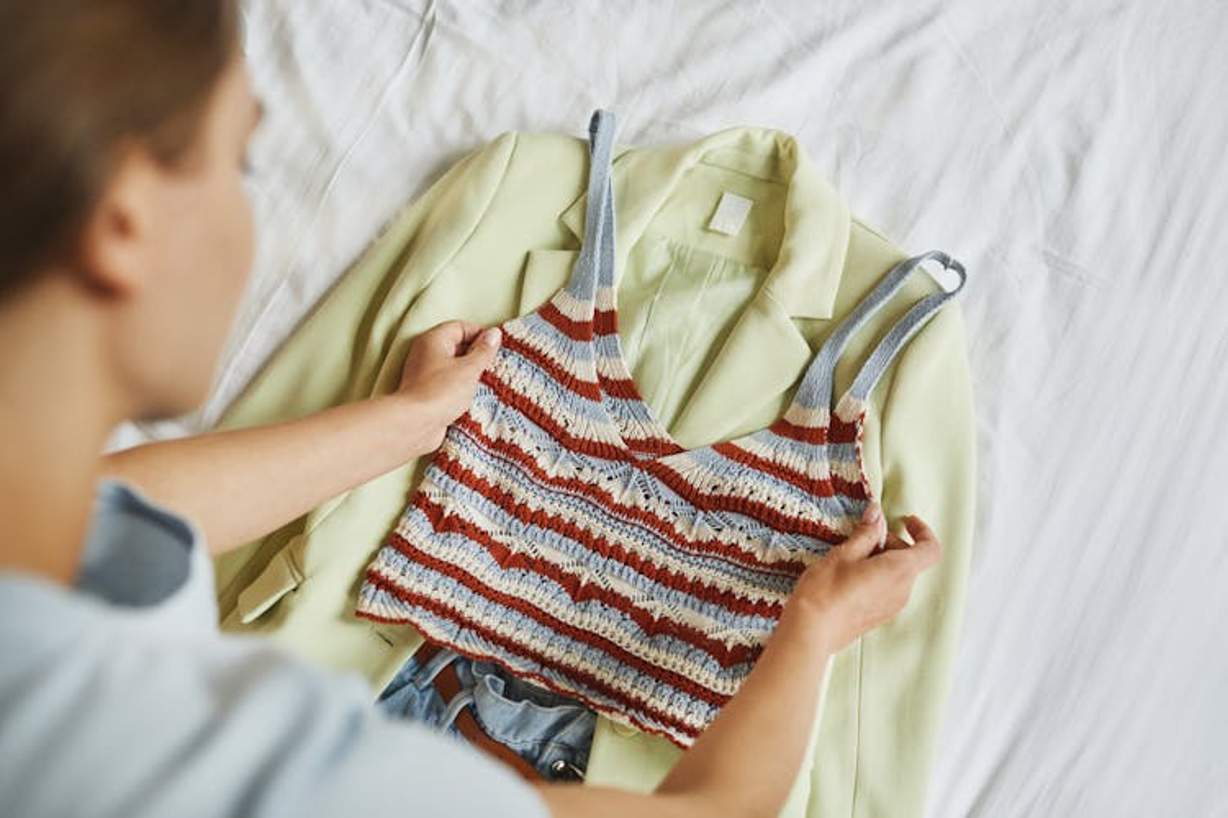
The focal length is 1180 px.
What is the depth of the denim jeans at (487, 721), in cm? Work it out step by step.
Endpoints: (395, 674), (588, 760)
Actual span ≈ 19.9 cm
Span in pixels = √((588 − 395)² + (760 − 674)²) = 211 px
Distance = focal length × actual span ÷ span in pixels = 1180 × 19.9 ÷ 211 = 111.3 cm
